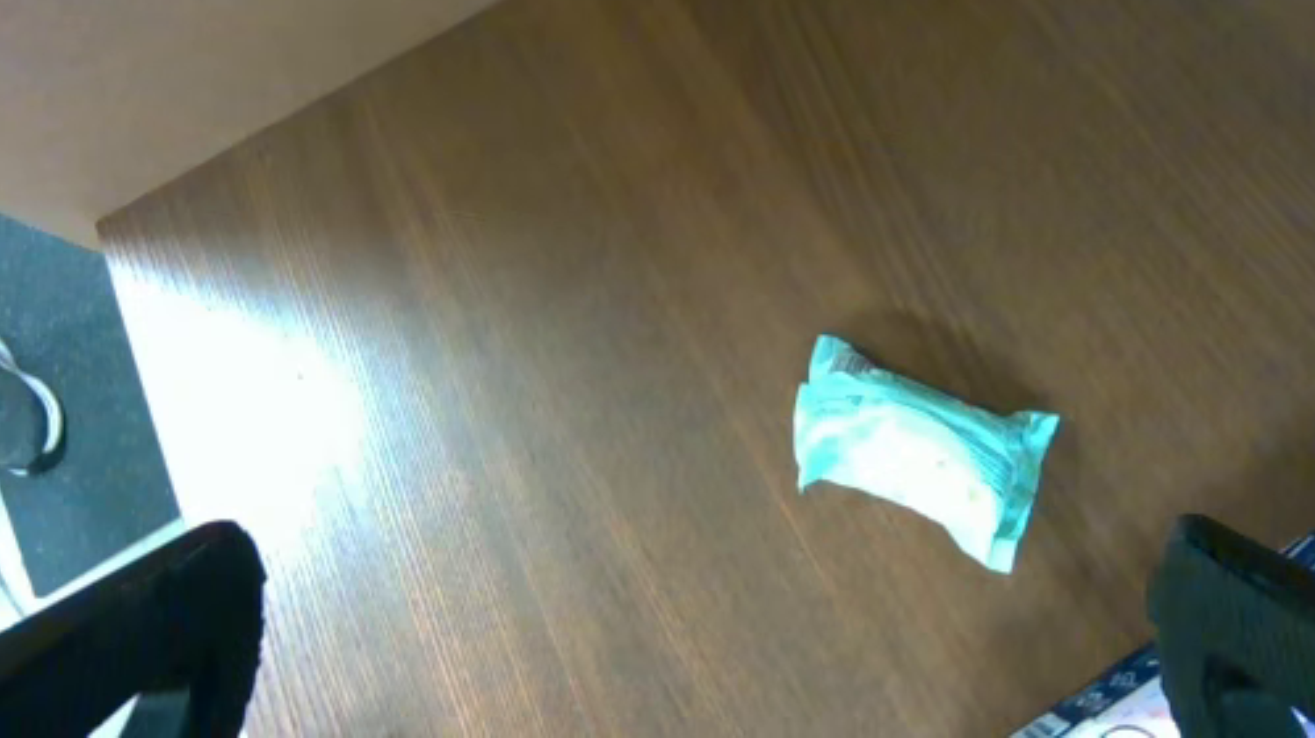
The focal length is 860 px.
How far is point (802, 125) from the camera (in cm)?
49.3
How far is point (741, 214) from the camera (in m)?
0.48
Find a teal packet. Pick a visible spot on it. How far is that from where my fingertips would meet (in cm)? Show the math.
Where the fingertips would meet: pixel (731, 568), depth ~ 9.5 cm
Teal packet: pixel (899, 444), depth ~ 39.0 cm
Ahead = object depth - fingertip depth = 39.0 - 9.5 = 29.5 cm
Right of the fingertips ~ 7.4 cm
Down from the fingertips ~ 4.7 cm
Total distance = sqrt(ahead**2 + right**2 + down**2) = sqrt(29.5**2 + 7.4**2 + 4.7**2) = 30.8 cm
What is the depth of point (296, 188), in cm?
51.6
